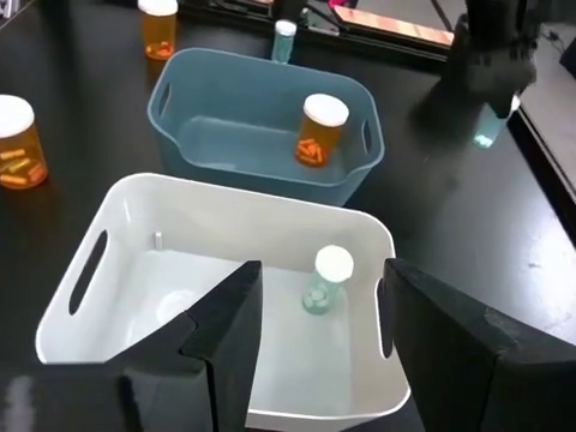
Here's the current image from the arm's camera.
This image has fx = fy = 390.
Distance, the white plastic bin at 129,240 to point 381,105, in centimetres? 38.7 centimetres
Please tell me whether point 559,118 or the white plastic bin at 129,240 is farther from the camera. point 559,118
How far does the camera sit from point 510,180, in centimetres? 47.6 centimetres
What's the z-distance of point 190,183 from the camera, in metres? 0.267 metres
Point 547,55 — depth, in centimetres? 311.5 centimetres
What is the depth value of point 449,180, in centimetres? 45.3 centimetres
